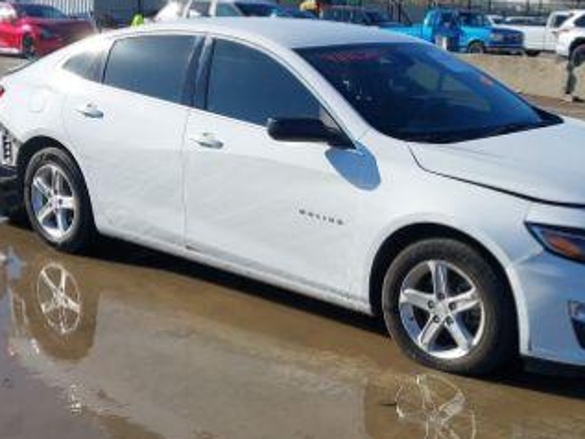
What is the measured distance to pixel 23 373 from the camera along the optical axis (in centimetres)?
458

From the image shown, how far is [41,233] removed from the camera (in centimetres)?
664

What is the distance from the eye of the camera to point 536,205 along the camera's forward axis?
4.05 metres

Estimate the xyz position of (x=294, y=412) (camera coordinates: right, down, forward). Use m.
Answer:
(0.01, 0.86, 4.14)

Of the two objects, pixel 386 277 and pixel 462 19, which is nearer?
pixel 386 277

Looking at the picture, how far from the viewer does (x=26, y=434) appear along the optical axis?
12.9ft

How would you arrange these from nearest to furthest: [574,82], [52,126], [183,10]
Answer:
[52,126]
[574,82]
[183,10]

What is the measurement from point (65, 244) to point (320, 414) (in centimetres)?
293

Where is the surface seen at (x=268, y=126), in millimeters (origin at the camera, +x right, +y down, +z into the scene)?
(-117, -472, 4797)

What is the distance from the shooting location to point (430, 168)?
440 centimetres

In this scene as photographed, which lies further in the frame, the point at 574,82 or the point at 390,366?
the point at 574,82

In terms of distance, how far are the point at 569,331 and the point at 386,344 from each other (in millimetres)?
1213

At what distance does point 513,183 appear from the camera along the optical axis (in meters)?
4.17

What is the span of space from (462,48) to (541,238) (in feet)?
90.4

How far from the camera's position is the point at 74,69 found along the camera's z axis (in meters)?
6.39

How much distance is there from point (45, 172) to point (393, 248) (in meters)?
2.95

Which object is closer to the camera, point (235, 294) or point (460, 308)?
point (460, 308)

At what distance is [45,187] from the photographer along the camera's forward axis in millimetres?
6540

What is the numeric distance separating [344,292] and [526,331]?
1.06 meters

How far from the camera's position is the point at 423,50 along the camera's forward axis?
5796 mm

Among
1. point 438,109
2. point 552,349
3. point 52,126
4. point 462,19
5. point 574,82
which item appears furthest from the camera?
point 462,19

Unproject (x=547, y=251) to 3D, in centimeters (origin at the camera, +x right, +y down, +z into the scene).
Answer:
(111, 14, 397)

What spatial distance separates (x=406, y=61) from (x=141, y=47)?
5.62ft
